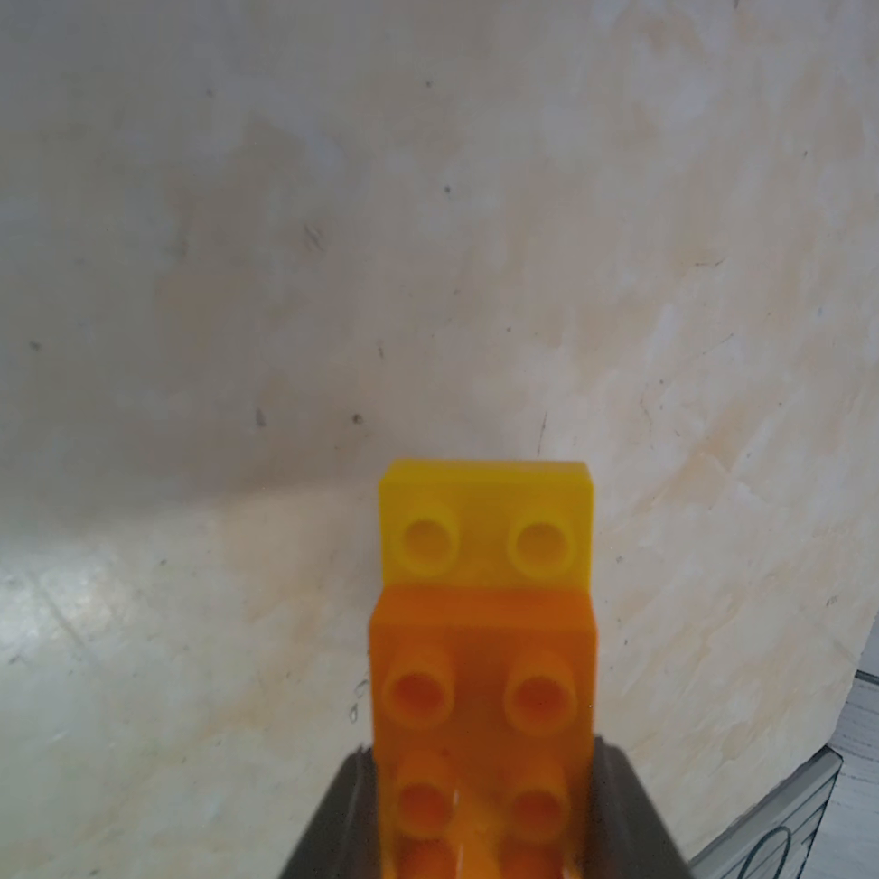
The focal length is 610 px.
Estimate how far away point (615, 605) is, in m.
0.213
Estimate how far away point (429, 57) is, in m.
0.115
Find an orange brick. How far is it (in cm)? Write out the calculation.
Location: (482, 667)
Edges: (374, 754), (592, 754)
Size in the image = 592 - 374 = 218 px
Real size ~ 3.0 cm
Distance from the camera = focal length * real size / size in the image = 610 * 3.0 / 218 = 8.4 cm
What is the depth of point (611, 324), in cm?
16.7
